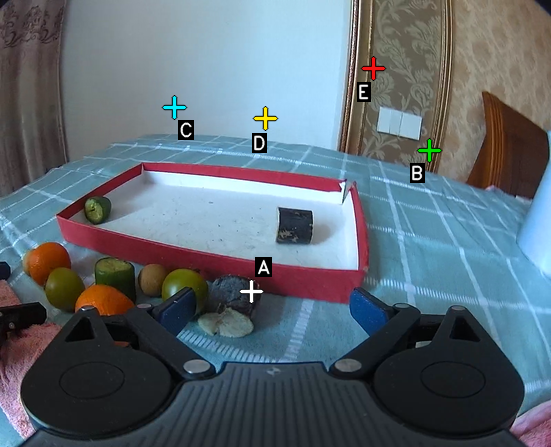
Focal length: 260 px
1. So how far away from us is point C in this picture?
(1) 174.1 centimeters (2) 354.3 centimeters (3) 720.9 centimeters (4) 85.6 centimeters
4
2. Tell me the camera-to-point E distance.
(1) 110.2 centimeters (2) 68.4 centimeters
2
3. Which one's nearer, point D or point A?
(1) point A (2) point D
1
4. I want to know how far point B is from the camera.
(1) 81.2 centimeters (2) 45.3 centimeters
1
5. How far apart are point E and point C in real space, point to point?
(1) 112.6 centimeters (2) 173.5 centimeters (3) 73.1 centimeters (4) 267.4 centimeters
3
